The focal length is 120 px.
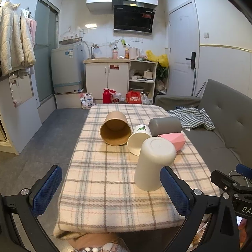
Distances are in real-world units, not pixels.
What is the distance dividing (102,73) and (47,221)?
197.5 centimetres

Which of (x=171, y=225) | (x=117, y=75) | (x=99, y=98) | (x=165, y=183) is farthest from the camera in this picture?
(x=99, y=98)

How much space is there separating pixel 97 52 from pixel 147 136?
2226 millimetres

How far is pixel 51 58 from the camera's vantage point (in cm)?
141.4

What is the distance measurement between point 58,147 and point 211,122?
1501 mm

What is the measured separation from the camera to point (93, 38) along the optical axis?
5.755 ft

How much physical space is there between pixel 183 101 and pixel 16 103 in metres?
1.735

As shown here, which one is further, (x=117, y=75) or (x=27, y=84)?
(x=117, y=75)

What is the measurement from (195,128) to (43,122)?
6.040ft

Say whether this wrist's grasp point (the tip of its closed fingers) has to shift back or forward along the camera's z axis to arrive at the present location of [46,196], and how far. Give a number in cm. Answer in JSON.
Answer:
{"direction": "back", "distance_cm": 6.6}

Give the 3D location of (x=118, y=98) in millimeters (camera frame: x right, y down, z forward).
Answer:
(-116, -424, 1811)

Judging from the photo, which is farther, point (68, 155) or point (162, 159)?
point (68, 155)

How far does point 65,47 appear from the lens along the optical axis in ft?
4.479

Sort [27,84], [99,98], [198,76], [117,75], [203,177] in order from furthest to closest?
1. [99,98]
2. [117,75]
3. [198,76]
4. [27,84]
5. [203,177]

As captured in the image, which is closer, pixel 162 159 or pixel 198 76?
pixel 162 159

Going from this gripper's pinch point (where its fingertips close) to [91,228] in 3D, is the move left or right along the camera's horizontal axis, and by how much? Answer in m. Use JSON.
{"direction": "left", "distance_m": 0.038}

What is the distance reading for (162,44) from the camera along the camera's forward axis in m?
1.938

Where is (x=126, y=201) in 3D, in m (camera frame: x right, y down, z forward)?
(0.004, 0.149, 0.202)

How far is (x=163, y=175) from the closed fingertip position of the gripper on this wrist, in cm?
6.0

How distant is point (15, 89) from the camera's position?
750 millimetres

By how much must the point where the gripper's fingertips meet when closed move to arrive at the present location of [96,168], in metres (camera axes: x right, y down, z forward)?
(-0.054, 0.062, 0.142)

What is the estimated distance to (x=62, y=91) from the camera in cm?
173.1

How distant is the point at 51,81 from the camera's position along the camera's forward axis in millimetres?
1625

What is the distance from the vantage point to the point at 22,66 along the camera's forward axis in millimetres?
643

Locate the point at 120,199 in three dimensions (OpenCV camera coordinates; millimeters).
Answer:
(-8, 146, 206)

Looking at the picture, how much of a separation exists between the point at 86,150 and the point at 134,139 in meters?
0.141

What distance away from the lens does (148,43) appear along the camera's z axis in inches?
75.64
